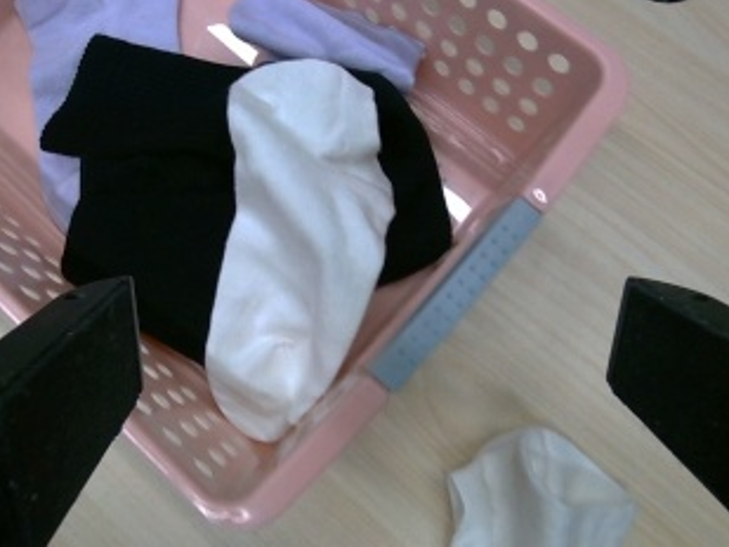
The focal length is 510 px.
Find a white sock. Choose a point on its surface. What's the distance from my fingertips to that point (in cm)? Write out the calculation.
Where the fingertips would meet: at (370, 293), depth: about 11.2 cm
White sock: at (303, 258), depth: about 21.9 cm
Forward = object depth - fingertip depth = 21.9 - 11.2 = 10.7 cm
Right of the fingertips: about -2.0 cm
Down from the fingertips: about -0.9 cm
Distance = sqrt(forward^2 + right^2 + down^2) = sqrt(10.7^2 + (-2.0)^2 + (-0.9)^2) = 10.9 cm
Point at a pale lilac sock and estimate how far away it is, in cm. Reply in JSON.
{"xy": [300, 29], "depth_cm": 25.2}
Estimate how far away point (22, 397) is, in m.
0.060
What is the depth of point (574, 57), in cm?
19.1
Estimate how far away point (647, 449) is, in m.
0.234
